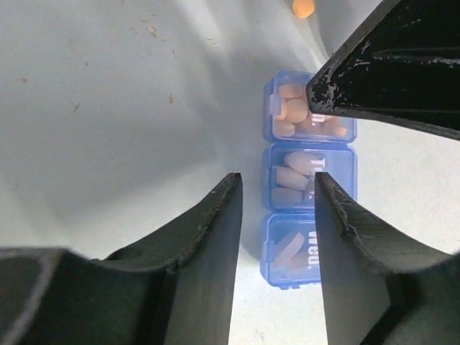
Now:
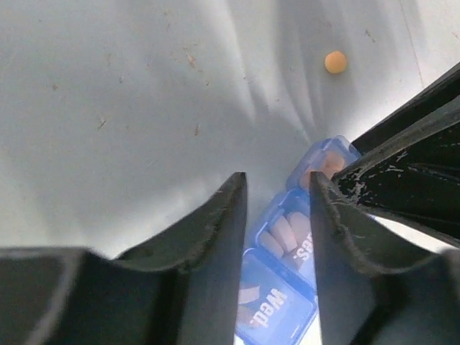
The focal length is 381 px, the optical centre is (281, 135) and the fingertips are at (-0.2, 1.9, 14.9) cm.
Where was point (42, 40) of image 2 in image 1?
[3, 37]
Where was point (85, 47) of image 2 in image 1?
[45, 36]
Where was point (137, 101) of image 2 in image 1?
[107, 80]
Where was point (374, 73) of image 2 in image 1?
[343, 10]
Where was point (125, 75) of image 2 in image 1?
[90, 57]
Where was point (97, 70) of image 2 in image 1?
[61, 57]
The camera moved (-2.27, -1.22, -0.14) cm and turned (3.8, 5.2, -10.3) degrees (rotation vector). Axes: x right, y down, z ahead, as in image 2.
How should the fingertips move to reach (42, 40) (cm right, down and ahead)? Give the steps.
Same point in image 1: (3, 37)
Lens distortion: small
Corrected for the turn = (3, 37) rotated by (-3.8, -5.2, 10.3) degrees = (-26, 4)
Shift in x = -26 - 42 = -68 px
Pixels from centre = -26 - 281 = -307 px
Depth = (focal length × move right - pixels from centre × move ahead) / shift = (381 × (-2.27) - (-307) × (-0.14)) / (-68) = (-864.87 - 42.98) / (-68) = -907.85 / (-68) = 13.4 cm
Right of the camera = (x - centre x) × depth / focal length = (42 - 281) × 13.4 / 381 = -8.4 cm
Down from the camera = (y - centre y) × depth / focal length = (40 - 135) × 13.4 / 381 = -3.3 cm
Offset = (right, down, depth) - fingertips = (-8.4, -3.3, 13.4) - (-0.2, 1.9, 14.9) = (-8.2, -5.2, -1.5) cm
Between the fingers? no
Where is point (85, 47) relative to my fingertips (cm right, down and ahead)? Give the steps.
Same point in image 1: (45, 36)
Lens distortion: small
Corrected for the turn = (45, 36) rotated by (-3.8, -5.2, 10.3) degrees = (20, 12)
Shift in x = 20 - 85 = -65 px
Pixels from centre = 20 - 281 = -261 px
Depth = (focal length × move right - pixels from centre × move ahead) / shift = (381 × (-2.27) - (-261) × (-0.14)) / (-65) = (-864.87 - 36.54) / (-65) = -901.41 / (-65) = 13.9 cm
Right of the camera = (x - centre x) × depth / focal length = (85 - 281) × 13.9 / 381 = -7.2 cm
Down from the camera = (y - centre y) × depth / focal length = (47 - 135) × 13.9 / 381 = -3.2 cm
Offset = (right, down, depth) - fingertips = (-7.2, -3.2, 13.9) - (-0.2, 1.9, 14.9) = (-7.0, -5.1, -1.0) cm
Between the fingers? no
